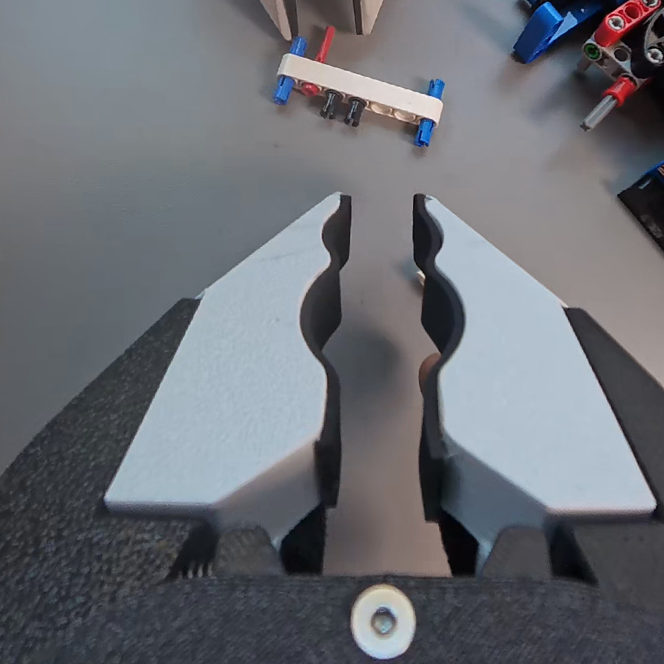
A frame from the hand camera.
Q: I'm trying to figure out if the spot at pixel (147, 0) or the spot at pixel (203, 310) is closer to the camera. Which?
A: the spot at pixel (203, 310)
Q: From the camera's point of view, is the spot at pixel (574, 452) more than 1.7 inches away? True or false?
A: true
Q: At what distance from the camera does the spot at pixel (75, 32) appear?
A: about 6.7 inches
